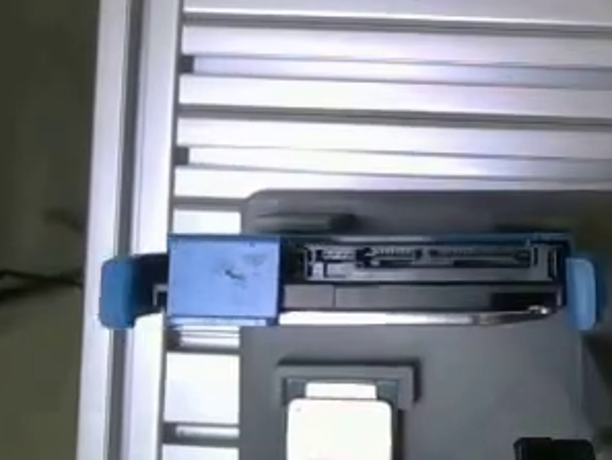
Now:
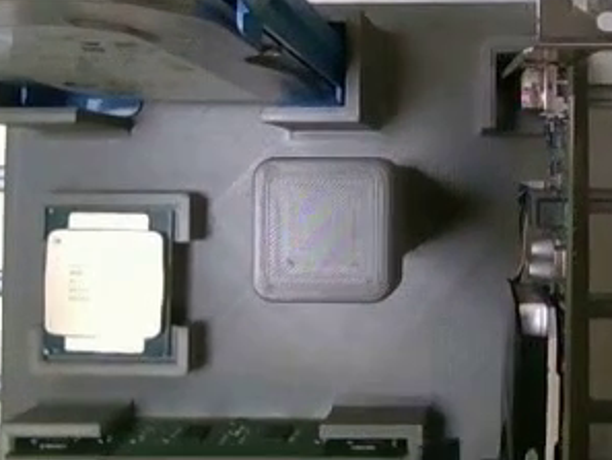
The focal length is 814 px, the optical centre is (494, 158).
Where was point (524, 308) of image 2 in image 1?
out of view
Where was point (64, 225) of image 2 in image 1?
[302, 395]
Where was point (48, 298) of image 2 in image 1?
[289, 459]
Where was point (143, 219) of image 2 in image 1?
[371, 389]
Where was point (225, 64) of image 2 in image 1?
hidden
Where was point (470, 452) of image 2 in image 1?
out of view
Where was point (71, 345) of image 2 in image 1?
out of view
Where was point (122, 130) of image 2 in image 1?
hidden
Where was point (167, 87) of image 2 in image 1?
hidden
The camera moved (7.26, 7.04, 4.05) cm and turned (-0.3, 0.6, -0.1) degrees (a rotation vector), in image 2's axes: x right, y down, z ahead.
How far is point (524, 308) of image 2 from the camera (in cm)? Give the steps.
In image 1: out of view, so can't triangulate
Depth by eye ~ 23.0 cm
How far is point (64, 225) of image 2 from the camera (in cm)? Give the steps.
In image 1: (302, 395)
Lens distortion: small
Without the rotation = (302, 395) rotated by (0.3, -0.6, 0.1) degrees = (293, 391)
Shift in x = 293 - 64 = 229 px
Pixels from centre = 293 - 494 = -201 px
Depth = (focal length * move right - pixels from centre * move ahead) / shift = (814 * 7.26 - (-201) * 4.05) / 229 = (5909.64 - (-814.05)) / 229 = 6723.69 / 229 = 29.4 cm
